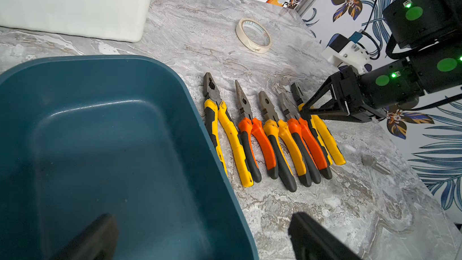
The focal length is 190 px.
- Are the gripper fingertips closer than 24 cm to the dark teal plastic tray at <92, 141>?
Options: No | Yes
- Yes
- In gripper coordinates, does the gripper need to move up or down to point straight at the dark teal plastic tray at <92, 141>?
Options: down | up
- down
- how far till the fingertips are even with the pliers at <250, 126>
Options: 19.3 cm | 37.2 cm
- 19.3 cm
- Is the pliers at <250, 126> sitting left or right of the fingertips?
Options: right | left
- right
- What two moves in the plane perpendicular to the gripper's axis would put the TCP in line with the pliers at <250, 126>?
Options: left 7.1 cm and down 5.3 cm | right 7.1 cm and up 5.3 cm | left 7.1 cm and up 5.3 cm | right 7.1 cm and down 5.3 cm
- right 7.1 cm and down 5.3 cm
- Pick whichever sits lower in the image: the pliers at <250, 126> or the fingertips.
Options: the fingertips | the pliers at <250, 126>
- the fingertips
